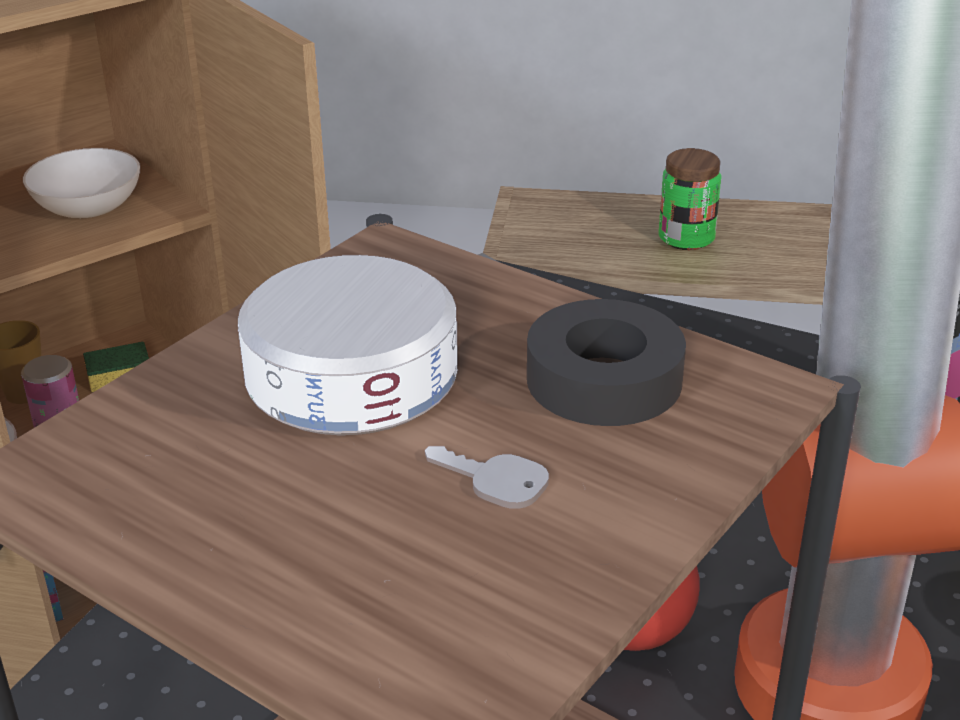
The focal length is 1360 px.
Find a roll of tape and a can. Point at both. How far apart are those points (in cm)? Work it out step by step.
Roll of tape: pixel (599, 382), depth: about 51.0 cm
Can: pixel (348, 344), depth: about 50.4 cm
Offset across the image: about 9.5 cm
Depth offset = 51.0 - 50.4 = 0.6 cm
Straight-line distance = sqrt(offset across the image^2 + depth offset^2) = sqrt(9.5^2 + 0.6^2) = 9.5 cm
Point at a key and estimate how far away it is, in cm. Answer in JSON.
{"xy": [497, 476], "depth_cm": 48.9}
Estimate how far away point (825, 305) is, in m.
0.626
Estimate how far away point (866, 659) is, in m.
0.699
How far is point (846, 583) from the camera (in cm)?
67.1
